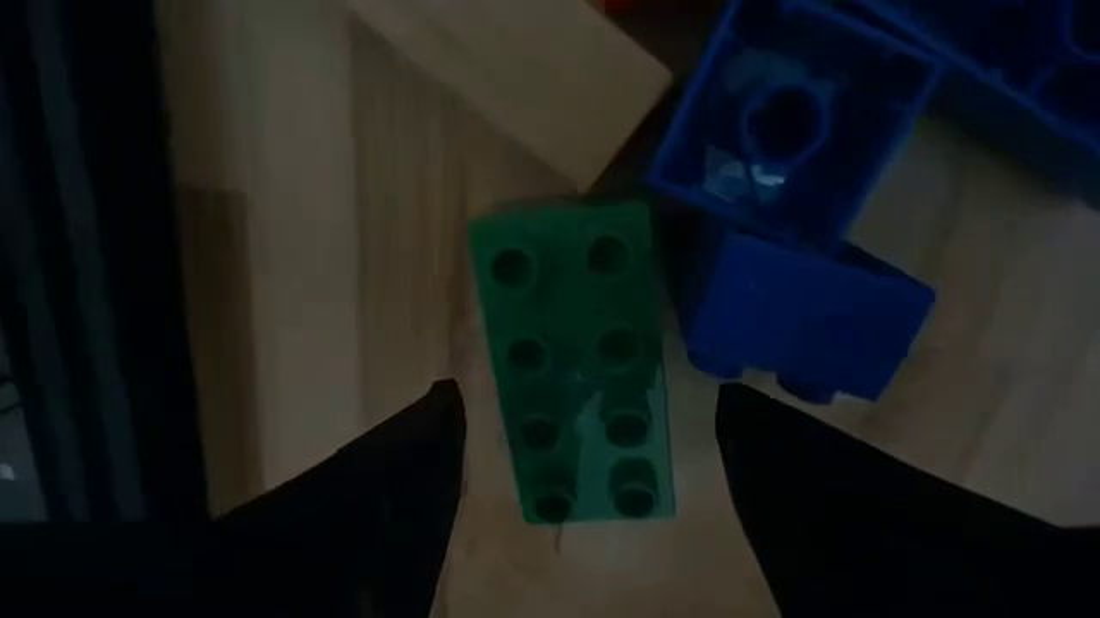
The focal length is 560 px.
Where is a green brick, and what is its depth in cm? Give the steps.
Location: (562, 256)
Edge pixels: (495, 373), (660, 353)
Size in pixels = sqrt((660 - 495)**2 + (373 - 353)**2) = 166 px
True size ~ 3.0 cm
Depth = focal length * true size / size in pixels = 560 * 3.0 / 166 = 10.1 cm
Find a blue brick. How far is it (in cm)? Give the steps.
Location: (812, 86)
Edge pixels: (696, 75), (884, 164)
Size in pixels = sqrt((884 - 696)**2 + (164 - 75)**2) = 208 px
True size ~ 3.1 cm
Depth = focal length * true size / size in pixels = 560 * 3.1 / 208 = 8.3 cm
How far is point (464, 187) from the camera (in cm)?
11.3
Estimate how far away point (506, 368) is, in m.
0.102
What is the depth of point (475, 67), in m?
0.092
